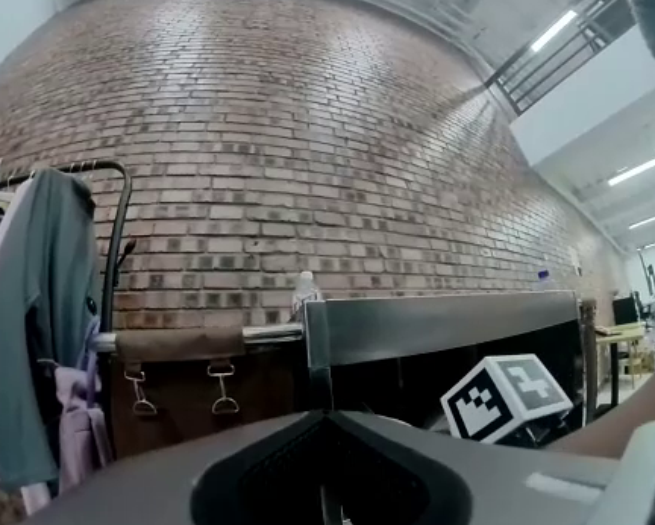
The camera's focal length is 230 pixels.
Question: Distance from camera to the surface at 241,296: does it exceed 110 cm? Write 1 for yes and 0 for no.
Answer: 0

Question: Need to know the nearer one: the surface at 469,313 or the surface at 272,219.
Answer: The surface at 469,313 is closer.

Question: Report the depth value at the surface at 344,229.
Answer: 86.9 cm or so.

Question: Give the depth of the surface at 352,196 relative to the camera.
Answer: The camera is 93.8 cm from the surface at 352,196.

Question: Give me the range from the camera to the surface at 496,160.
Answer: Depth: 160.2 cm.

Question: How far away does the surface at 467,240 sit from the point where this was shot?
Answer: It's 110.0 cm away.

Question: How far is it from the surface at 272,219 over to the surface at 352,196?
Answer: About 34.8 cm, straight-line.

